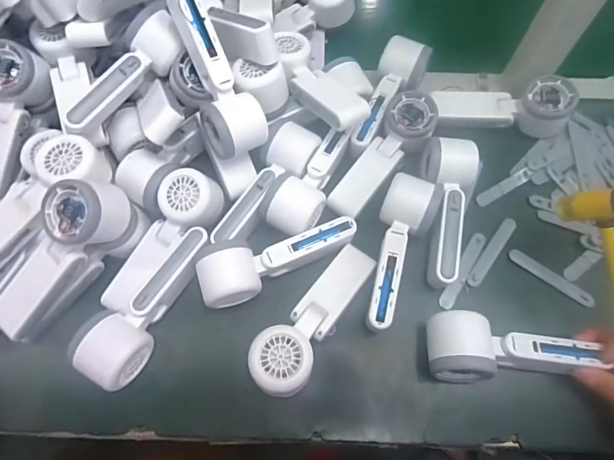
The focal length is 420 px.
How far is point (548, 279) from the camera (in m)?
0.446
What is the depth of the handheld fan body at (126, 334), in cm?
40.9
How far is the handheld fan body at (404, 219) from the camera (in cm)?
43.2
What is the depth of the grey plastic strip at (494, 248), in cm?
46.0
